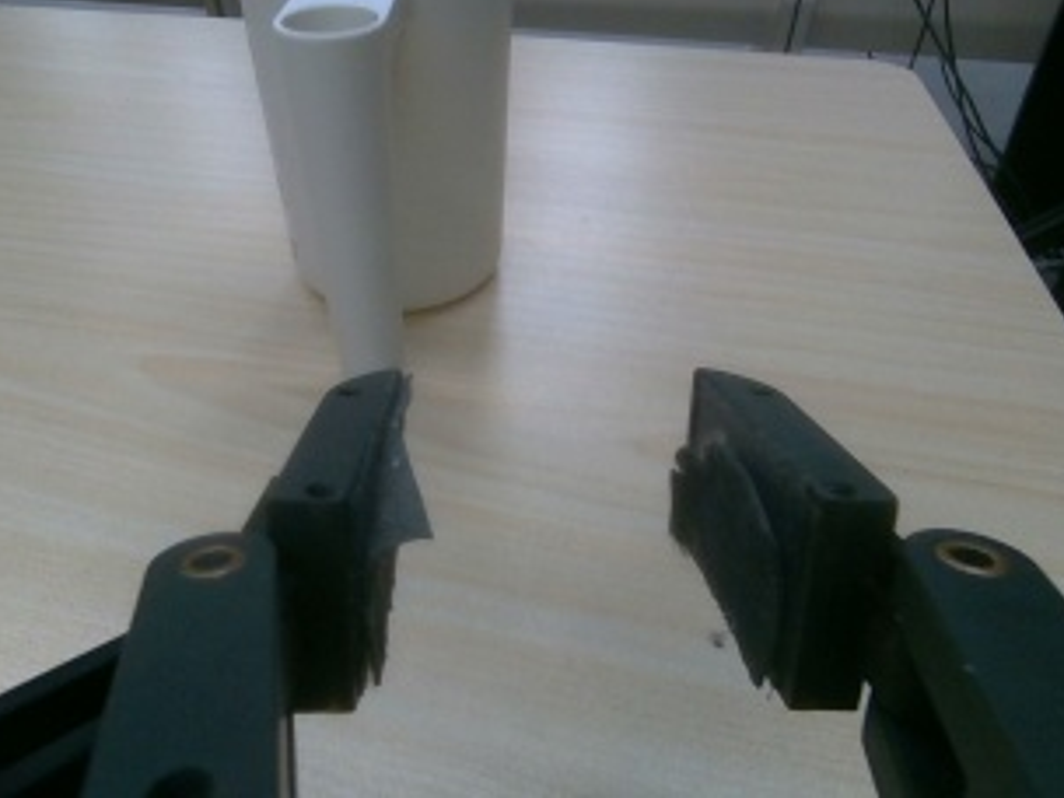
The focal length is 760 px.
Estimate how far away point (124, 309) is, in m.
0.25
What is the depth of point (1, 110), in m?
0.39
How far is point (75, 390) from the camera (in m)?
0.22
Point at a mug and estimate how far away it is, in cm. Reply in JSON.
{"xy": [379, 33], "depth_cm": 15.2}
